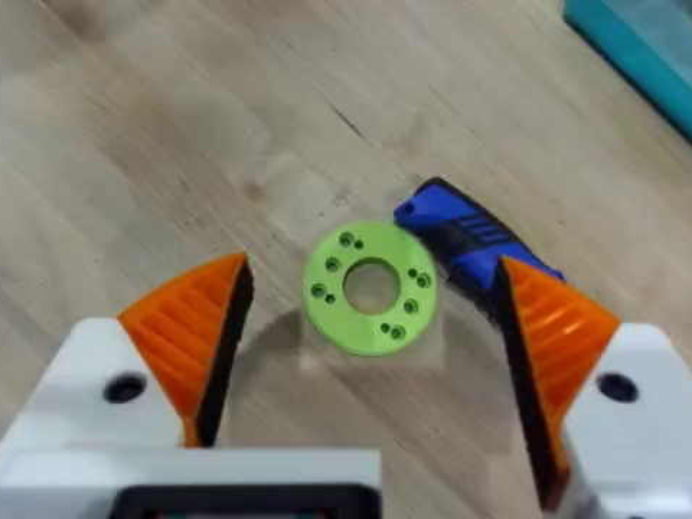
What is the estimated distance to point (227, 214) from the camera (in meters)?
0.361

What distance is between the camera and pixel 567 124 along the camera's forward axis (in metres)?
0.390

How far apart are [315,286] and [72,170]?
18.1 centimetres

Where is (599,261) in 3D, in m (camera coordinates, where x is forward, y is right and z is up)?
(0.372, 0.181, -0.002)

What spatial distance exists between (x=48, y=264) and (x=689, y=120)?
0.459 meters

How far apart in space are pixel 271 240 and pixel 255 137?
0.245ft

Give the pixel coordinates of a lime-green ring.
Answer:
(369, 289)

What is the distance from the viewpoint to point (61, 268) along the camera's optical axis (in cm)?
34.7

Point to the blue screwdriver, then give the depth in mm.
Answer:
(466, 237), 331 mm

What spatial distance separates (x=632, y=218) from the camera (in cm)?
38.0

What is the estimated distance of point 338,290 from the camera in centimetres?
34.0

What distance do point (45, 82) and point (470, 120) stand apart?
0.986 ft

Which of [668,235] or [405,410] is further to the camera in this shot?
[668,235]

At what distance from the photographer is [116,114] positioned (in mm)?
369

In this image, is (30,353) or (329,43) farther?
(329,43)

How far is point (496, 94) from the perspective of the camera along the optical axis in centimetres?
39.1

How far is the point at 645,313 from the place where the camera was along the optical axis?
36.7 cm

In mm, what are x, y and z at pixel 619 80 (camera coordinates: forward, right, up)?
(400, 212, 140)
